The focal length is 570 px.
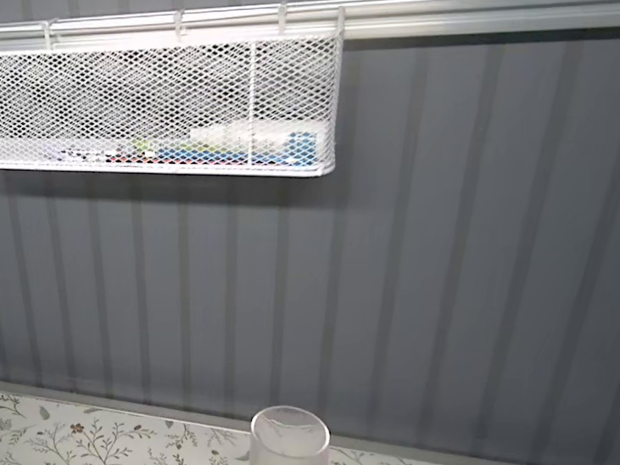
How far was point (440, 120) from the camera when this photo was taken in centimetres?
63.1

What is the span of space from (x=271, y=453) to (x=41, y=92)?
1.197ft

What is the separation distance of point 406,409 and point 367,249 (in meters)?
0.202

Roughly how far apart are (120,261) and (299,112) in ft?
1.026

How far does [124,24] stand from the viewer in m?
0.570

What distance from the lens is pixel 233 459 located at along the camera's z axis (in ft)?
2.250

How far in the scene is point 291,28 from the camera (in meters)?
0.571

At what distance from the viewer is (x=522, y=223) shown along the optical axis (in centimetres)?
67.3

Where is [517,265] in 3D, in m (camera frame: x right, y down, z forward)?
(0.189, 0.033, 0.689)

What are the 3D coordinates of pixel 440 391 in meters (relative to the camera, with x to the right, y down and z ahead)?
(0.135, 0.172, 0.751)

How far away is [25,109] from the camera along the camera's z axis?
20.02 inches

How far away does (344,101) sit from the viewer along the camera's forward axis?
623mm

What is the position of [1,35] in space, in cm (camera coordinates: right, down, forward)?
(-32.7, -20.8, 56.4)

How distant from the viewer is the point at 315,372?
2.452 feet

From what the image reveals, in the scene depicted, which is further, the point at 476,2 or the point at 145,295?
the point at 145,295

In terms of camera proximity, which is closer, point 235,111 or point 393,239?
point 235,111

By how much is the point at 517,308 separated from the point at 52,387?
588 millimetres

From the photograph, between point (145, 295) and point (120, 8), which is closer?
point (120, 8)

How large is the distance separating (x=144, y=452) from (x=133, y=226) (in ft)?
0.863

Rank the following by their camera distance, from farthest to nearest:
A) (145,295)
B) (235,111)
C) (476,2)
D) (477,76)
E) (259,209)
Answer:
(145,295), (259,209), (477,76), (476,2), (235,111)

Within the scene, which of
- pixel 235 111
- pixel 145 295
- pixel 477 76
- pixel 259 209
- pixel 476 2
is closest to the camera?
pixel 235 111

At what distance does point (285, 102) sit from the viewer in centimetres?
50.5

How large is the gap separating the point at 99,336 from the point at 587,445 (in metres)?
0.565
